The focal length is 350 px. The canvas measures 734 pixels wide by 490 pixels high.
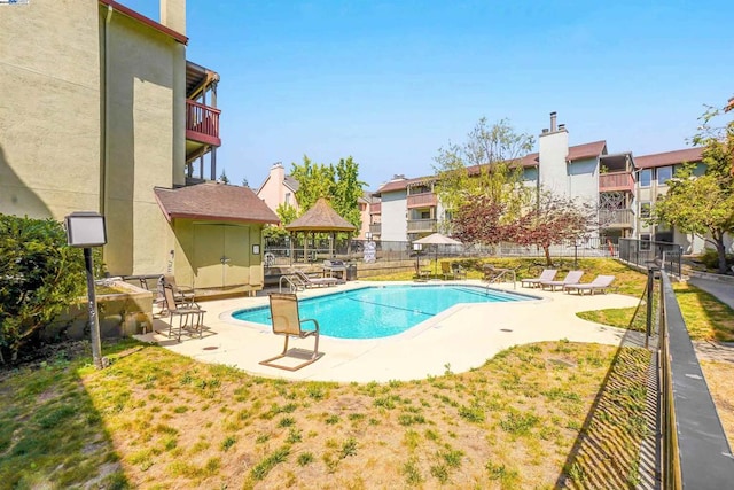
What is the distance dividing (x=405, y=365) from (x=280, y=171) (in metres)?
38.7

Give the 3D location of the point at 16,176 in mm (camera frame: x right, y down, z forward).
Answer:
(-8921, -1752, 8922)

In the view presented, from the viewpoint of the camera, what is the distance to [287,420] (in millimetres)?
3980

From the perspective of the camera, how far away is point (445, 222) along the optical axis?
106 ft

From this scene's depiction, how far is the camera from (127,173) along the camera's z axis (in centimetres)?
1115

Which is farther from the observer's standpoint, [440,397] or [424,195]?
[424,195]

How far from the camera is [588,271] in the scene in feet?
64.8

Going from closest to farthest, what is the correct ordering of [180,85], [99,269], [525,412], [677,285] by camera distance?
[525,412] → [99,269] → [180,85] → [677,285]

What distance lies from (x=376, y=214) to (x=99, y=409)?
48739 mm

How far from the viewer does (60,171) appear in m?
9.58

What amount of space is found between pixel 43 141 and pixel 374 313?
10717 millimetres

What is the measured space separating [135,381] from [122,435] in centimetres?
149

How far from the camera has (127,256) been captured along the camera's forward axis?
1105 cm

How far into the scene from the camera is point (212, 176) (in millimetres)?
14438

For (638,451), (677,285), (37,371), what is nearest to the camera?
(638,451)

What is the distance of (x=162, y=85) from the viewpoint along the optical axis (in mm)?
12023

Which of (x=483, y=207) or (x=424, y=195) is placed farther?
(x=424, y=195)

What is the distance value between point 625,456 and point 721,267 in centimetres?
2440

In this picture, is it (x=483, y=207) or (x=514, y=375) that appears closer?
(x=514, y=375)

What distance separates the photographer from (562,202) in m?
23.4

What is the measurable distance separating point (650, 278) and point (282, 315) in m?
6.84

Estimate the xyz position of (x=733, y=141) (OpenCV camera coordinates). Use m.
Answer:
(9.42, -2.65, 9.01)

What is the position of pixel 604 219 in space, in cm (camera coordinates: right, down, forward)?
(1954, -207, 2877)
